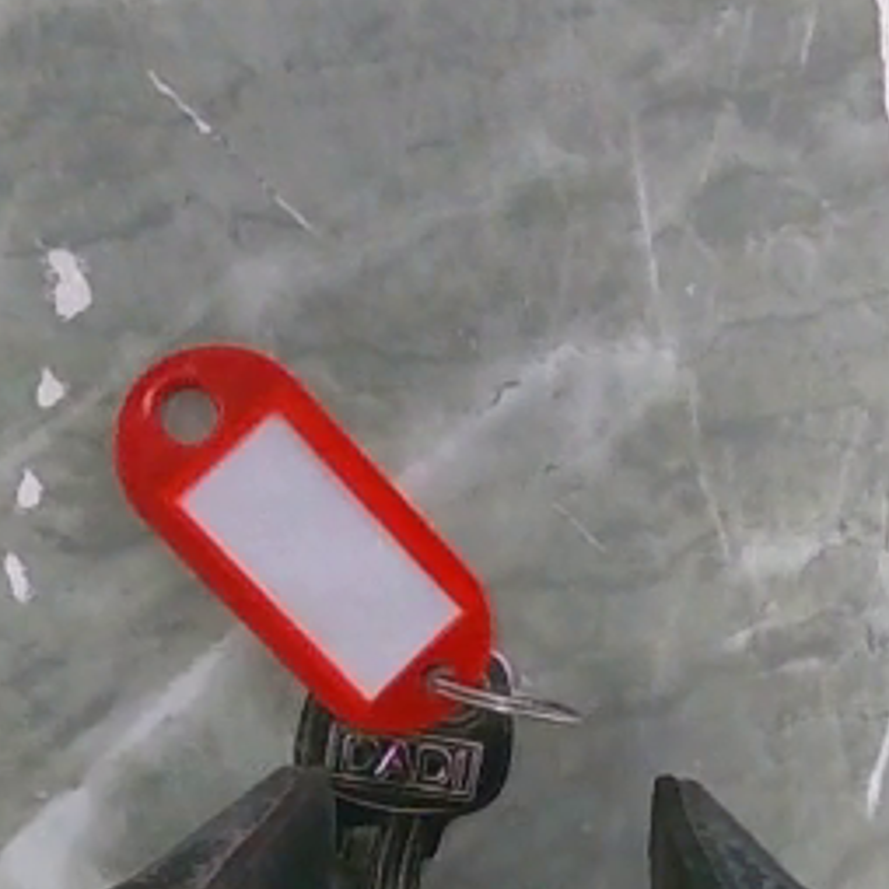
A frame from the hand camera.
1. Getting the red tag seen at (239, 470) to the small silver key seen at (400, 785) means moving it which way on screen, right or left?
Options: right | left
right
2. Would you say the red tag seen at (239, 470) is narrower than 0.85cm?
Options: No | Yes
No
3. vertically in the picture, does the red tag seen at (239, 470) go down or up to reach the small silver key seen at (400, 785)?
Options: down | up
down
